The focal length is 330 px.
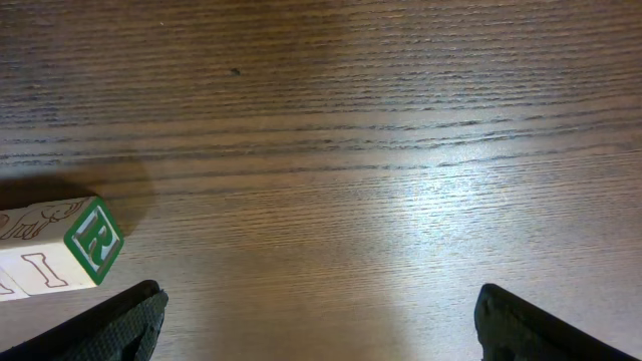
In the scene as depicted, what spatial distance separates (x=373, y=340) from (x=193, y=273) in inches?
5.31

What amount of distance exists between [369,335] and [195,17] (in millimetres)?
215

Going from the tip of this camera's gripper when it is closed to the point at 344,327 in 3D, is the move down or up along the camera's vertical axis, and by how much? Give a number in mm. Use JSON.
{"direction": "down", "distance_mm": 65}

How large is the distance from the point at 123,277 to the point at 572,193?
245 mm

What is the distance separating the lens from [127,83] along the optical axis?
12.4cm

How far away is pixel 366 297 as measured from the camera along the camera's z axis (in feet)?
0.67

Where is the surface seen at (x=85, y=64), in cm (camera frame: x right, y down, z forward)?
(-8.6, -4.2, 11.9)

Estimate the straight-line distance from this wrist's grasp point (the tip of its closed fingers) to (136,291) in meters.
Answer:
0.05

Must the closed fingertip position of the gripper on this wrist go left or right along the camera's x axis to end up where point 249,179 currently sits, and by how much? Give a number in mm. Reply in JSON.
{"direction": "left", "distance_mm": 32}

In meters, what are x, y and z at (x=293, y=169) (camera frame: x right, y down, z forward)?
(-0.011, -0.004, 0.149)

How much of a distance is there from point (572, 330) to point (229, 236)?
141mm

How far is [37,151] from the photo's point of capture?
13.6 centimetres

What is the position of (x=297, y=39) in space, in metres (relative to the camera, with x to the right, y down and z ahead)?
(-0.008, -0.051, 0.119)

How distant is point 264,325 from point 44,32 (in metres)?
0.19

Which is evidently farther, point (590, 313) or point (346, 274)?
point (590, 313)

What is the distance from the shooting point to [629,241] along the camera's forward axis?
7.53 inches

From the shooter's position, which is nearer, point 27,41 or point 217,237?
point 27,41

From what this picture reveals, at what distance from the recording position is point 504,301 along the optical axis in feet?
0.27

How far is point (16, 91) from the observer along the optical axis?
0.402ft

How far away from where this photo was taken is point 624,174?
0.16 m

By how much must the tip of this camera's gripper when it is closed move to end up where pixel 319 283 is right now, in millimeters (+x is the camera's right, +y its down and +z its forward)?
(1, 27, 98)

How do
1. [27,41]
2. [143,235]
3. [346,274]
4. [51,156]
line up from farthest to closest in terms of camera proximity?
[346,274] → [143,235] → [51,156] → [27,41]

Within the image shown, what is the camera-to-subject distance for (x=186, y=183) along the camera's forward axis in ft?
0.49

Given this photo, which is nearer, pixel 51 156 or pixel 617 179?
pixel 51 156

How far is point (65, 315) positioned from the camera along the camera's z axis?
0.19m

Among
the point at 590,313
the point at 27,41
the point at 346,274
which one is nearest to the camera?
the point at 27,41

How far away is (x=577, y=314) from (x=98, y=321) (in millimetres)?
290
